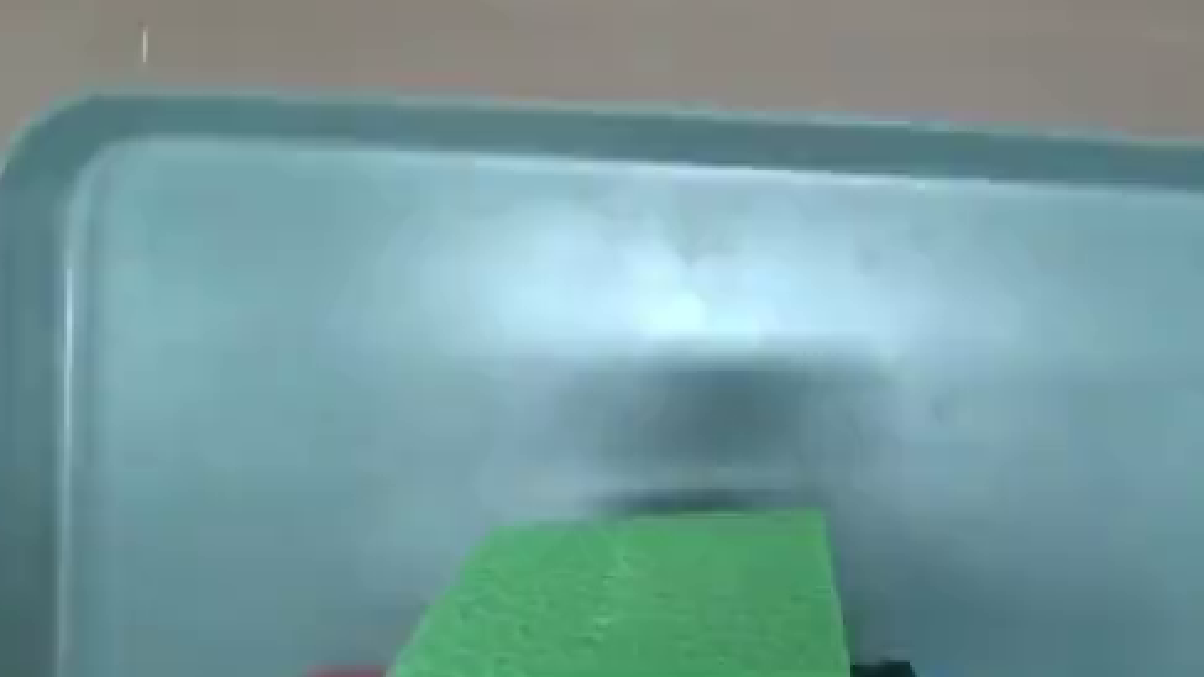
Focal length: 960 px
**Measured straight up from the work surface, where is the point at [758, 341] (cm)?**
Roughly 0.0 centimetres

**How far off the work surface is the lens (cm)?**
Roughly 25.2 centimetres

